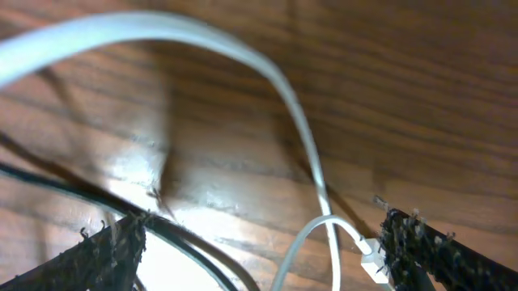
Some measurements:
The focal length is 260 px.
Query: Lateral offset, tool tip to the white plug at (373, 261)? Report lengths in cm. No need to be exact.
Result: 6 to the right
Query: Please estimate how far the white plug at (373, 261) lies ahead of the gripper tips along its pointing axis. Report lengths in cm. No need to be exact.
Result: 2
